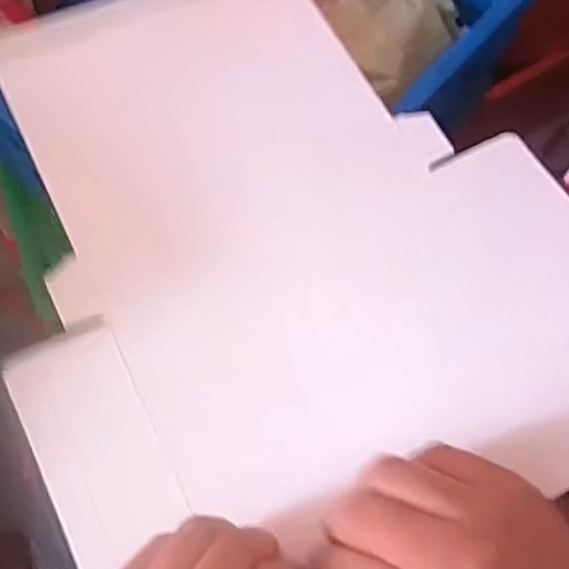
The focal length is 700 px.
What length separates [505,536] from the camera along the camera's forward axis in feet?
0.793

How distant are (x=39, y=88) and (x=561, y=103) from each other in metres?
0.601

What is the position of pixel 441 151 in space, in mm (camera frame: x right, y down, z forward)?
(89, -75, 395)

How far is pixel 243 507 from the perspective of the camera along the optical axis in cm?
32.2

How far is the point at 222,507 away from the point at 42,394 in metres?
0.102

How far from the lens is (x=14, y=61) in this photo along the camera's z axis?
399 millimetres

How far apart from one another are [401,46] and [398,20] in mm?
21

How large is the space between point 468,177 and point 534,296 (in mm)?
78

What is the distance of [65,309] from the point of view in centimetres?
35.7

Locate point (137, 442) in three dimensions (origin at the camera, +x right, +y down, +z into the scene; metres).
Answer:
(-0.069, 0.075, 0.336)

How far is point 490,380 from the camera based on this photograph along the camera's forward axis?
1.079ft

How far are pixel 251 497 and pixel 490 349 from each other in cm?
13.3

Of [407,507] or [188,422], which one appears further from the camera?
[188,422]

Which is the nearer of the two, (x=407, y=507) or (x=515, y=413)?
(x=407, y=507)

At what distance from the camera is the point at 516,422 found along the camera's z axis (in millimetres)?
313

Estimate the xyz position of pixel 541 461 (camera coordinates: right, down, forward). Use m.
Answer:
(0.110, 0.076, 0.297)

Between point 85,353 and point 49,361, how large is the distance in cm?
1.7

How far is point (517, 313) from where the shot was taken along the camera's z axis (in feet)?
1.134

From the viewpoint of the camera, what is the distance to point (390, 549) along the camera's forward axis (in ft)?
0.801

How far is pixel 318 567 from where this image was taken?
0.870 ft

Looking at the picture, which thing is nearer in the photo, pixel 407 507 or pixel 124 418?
pixel 407 507
